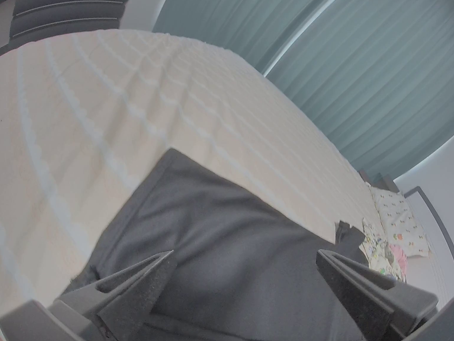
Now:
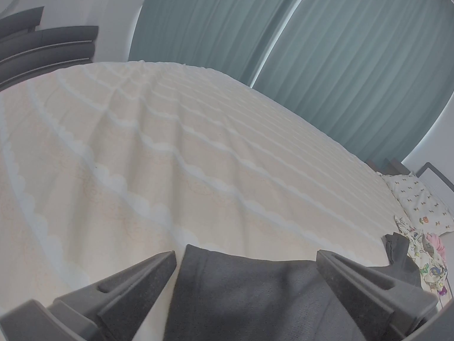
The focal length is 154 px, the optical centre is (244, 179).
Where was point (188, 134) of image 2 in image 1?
[191, 98]
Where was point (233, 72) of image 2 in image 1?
[251, 58]
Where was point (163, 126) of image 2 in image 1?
[175, 89]
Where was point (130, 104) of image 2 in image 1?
[154, 69]
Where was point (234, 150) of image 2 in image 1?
[222, 116]
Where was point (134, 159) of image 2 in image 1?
[153, 104]
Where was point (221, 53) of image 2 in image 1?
[243, 37]
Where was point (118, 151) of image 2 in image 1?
[143, 98]
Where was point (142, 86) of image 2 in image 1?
[165, 57]
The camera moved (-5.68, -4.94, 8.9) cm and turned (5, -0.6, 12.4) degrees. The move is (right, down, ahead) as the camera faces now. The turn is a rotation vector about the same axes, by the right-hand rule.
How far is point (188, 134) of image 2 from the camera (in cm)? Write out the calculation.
Match in image 1: (191, 98)
Lens distortion: too large to triangulate
Depth ≈ 22.3 cm
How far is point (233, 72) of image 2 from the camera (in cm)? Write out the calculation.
Match in image 1: (251, 58)
Lens distortion: too large to triangulate
Depth ≈ 122.9 cm
